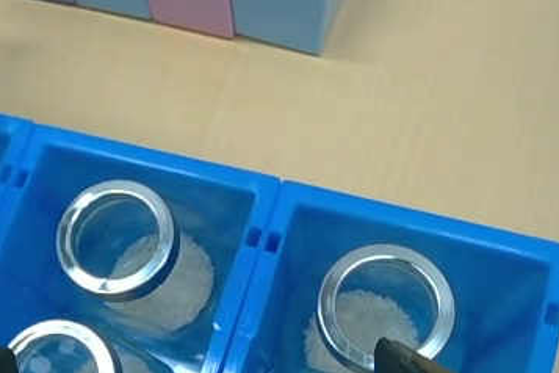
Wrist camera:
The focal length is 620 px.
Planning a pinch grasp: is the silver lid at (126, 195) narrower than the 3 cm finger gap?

no

